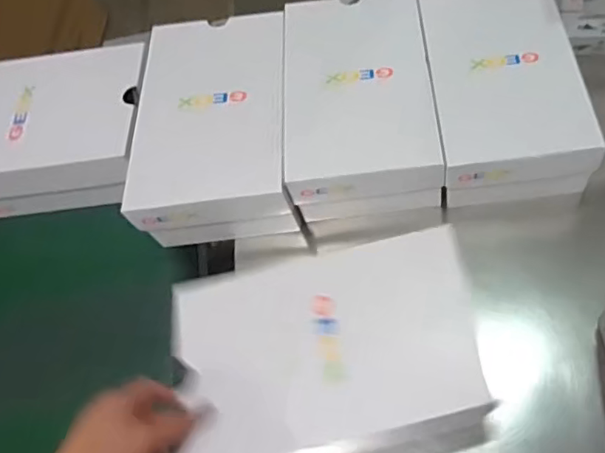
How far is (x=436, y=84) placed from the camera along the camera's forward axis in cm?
65.1

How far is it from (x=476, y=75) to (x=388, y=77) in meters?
0.110

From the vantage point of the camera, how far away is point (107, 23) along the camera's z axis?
2.009m

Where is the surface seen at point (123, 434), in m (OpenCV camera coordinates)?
(-0.132, 0.159, 0.470)

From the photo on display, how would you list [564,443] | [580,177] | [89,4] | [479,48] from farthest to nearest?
[89,4], [479,48], [580,177], [564,443]

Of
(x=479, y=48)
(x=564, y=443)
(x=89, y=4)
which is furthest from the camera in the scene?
(x=89, y=4)

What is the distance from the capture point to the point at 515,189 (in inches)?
24.37

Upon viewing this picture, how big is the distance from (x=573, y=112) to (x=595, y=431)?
34.6cm

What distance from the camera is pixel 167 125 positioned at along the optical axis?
27.73 inches

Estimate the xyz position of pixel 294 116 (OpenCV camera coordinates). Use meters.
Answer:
(-0.008, -0.134, 0.672)

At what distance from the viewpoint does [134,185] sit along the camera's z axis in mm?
675

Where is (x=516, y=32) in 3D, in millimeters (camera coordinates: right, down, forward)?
(272, -250, 655)

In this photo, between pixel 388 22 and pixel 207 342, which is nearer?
pixel 207 342

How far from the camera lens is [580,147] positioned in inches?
22.07

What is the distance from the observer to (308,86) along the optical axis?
0.686 m

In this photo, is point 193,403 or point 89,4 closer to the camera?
point 193,403

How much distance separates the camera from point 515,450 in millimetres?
556

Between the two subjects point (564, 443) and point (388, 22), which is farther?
point (388, 22)

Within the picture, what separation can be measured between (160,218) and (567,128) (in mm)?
473

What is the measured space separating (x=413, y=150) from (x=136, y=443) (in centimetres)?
38.8

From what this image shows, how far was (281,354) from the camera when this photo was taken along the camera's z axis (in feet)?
2.032

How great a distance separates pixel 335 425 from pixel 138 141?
40.2 centimetres

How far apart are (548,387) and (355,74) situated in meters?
0.432
